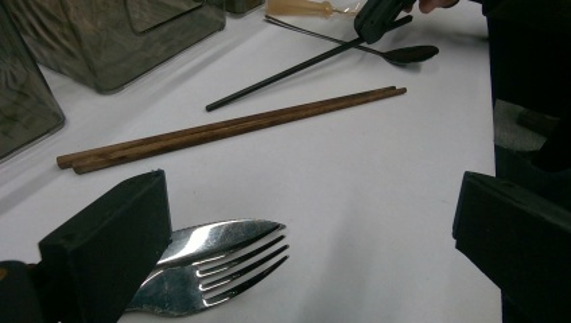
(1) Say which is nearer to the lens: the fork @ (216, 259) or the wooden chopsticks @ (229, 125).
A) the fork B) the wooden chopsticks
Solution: A
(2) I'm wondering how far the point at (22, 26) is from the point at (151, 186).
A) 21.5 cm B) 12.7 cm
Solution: A
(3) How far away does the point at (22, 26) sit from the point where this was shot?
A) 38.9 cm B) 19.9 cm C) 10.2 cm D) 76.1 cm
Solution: B
